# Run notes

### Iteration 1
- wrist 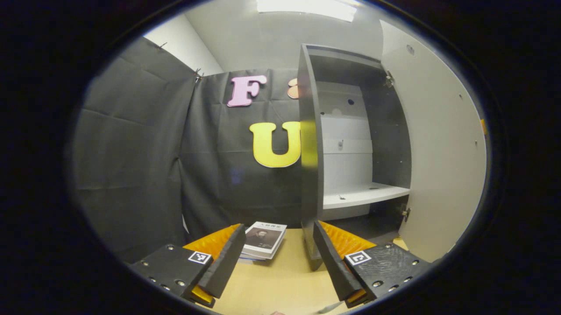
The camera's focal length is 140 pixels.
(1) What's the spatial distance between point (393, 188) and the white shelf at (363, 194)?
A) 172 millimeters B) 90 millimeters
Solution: A)
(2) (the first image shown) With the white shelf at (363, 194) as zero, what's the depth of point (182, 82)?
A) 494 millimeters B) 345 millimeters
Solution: B)

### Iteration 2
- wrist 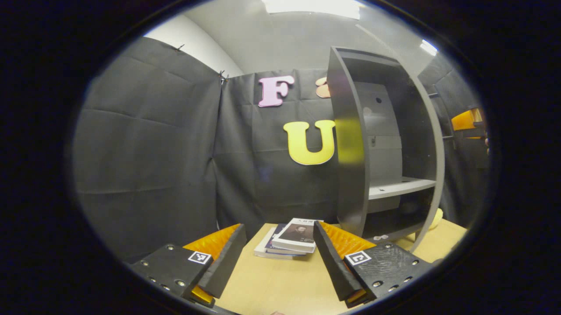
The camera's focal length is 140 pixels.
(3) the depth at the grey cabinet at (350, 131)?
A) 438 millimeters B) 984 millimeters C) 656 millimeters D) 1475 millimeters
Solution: A)
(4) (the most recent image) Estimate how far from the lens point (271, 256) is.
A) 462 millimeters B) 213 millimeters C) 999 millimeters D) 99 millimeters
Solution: A)

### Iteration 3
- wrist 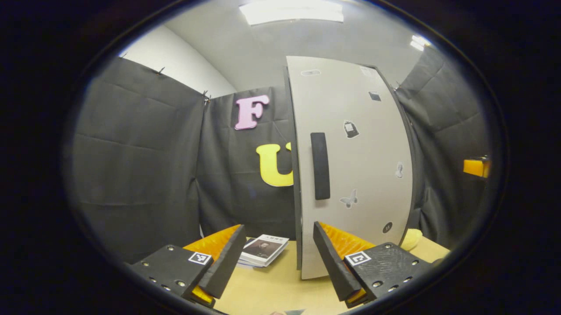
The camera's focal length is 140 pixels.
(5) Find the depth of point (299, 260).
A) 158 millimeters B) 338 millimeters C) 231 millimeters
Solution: B)
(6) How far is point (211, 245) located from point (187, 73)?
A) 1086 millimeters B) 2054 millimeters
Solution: B)
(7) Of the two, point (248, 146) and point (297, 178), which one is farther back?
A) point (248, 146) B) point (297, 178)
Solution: A)
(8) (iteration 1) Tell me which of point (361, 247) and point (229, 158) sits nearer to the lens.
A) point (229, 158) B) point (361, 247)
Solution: B)
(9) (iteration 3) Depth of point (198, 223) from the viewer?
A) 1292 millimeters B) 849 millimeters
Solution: B)
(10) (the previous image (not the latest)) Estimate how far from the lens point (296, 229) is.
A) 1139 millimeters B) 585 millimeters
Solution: B)
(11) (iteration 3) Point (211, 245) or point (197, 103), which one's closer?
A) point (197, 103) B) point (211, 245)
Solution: B)
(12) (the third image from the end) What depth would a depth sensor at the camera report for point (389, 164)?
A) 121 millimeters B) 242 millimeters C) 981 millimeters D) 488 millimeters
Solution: D)
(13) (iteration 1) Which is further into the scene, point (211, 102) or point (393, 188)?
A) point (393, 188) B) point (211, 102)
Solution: B)
